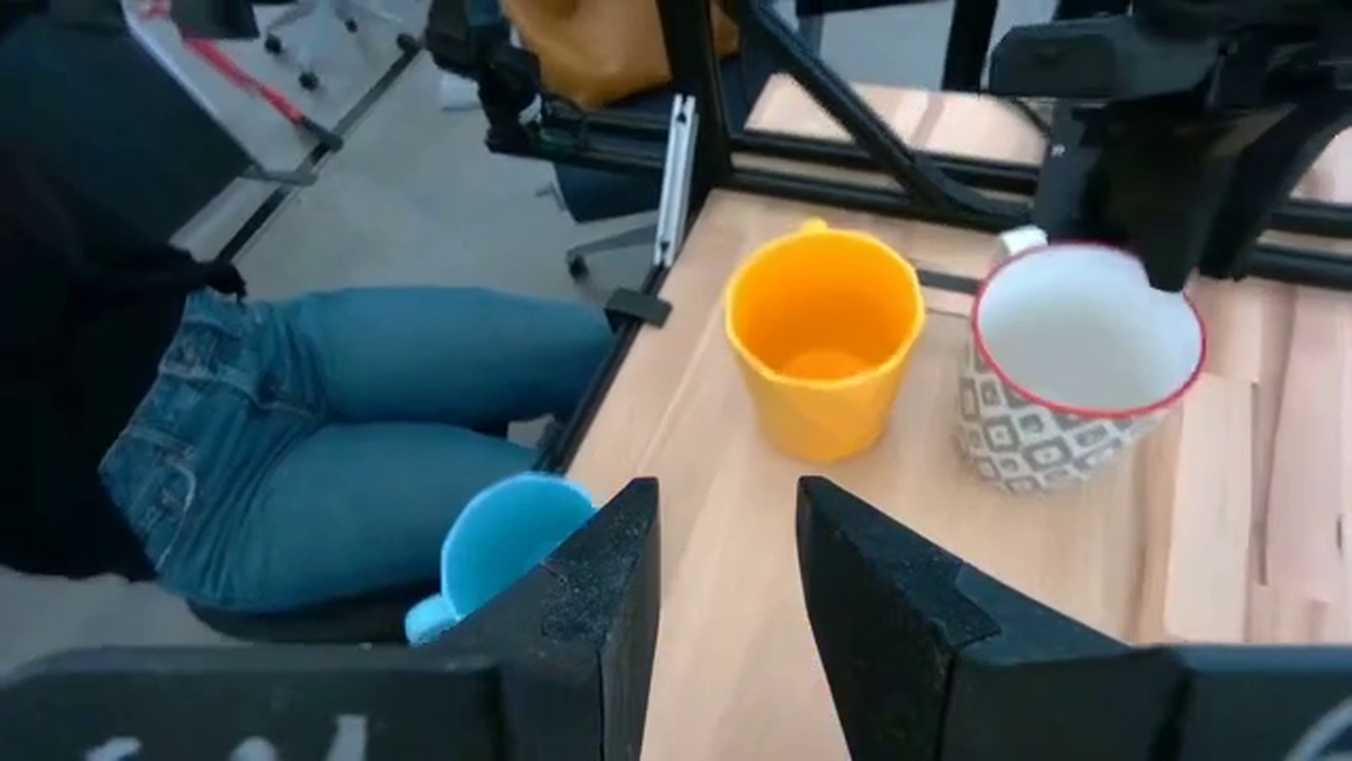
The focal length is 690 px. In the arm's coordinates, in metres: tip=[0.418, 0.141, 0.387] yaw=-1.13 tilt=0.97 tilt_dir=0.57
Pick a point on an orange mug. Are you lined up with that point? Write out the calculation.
Orange mug: at (822, 337)
Spot straight below the gripper: (789, 728)
Gap right in the picture ~ 0.037 m
Gap up in the picture ~ 0.185 m
Picture right, in the arm's axes = (cos(yaw), sin(yaw)) = (cos(-1.13), sin(-1.13)) = (0.427, -0.904)
Picture up, in the arm's axes = (-sin(yaw), cos(yaw)) = (0.904, 0.427)
Move = gap right * picture right + gap up * picture up = 0.037 * (0.427, -0.904) + 0.185 * (0.904, 0.427) = (0.183, 0.046) m
New position = tip + move = (0.418, 0.141) + (0.183, 0.046) = (0.601, 0.187) m
Distance to move = sqrt(0.183**2 + 0.046**2) = 0.189 m
Lined up (within 0.02 m)? 0.189 >= 0.02, so no
